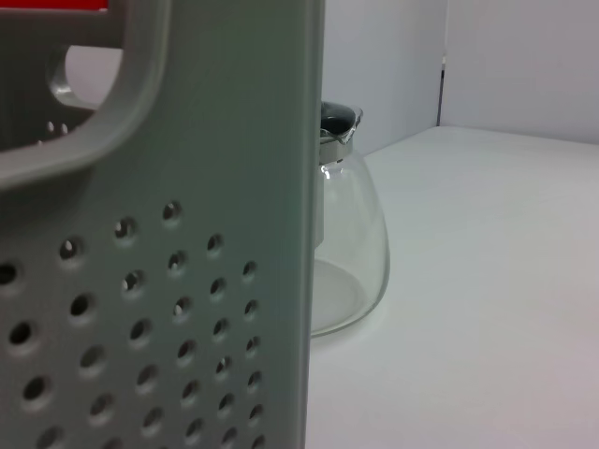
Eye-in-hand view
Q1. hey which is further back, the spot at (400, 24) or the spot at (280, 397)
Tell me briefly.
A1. The spot at (400, 24) is further away.

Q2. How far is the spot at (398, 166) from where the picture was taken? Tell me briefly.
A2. 619 millimetres from the camera.

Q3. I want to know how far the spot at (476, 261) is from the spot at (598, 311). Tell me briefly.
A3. Straight line: 86 millimetres.

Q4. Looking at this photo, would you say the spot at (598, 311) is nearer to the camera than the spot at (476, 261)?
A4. Yes.

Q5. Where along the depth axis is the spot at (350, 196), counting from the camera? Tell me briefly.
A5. That's 305 millimetres.

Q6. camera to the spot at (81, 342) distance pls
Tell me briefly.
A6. Roughly 97 millimetres.

